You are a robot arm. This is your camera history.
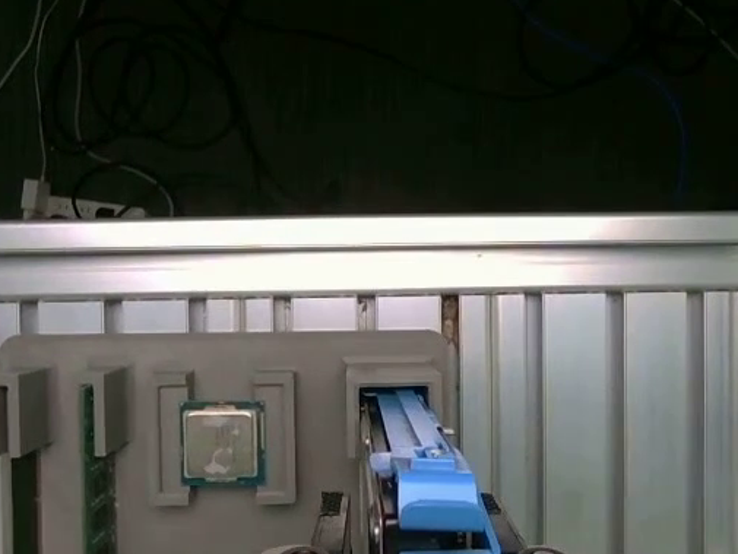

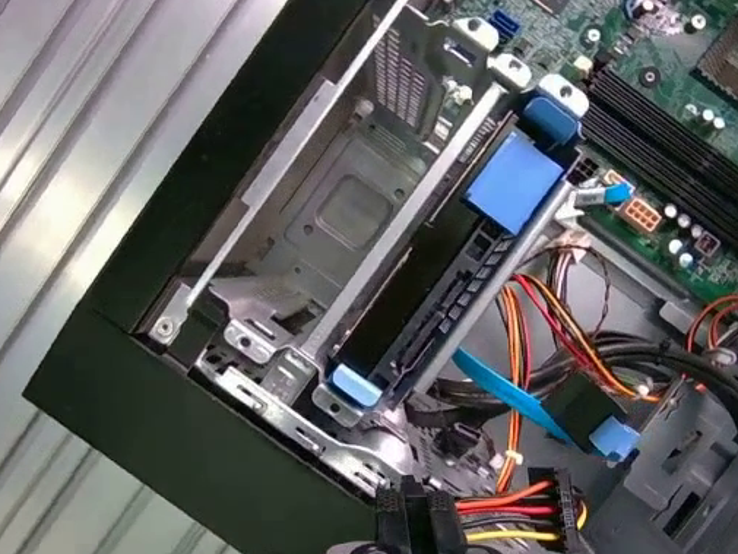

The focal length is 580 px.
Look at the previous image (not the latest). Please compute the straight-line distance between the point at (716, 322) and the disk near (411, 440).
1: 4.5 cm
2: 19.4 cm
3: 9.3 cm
2

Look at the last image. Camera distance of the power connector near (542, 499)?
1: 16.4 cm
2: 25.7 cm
1

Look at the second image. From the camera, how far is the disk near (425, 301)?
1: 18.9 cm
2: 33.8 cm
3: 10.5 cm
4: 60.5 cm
1

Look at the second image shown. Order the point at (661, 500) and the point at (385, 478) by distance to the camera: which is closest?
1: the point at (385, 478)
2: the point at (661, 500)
1

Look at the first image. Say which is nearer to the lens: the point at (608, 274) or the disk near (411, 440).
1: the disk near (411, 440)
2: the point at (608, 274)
1

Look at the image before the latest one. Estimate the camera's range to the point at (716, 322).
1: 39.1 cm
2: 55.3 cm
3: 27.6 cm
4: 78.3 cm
3

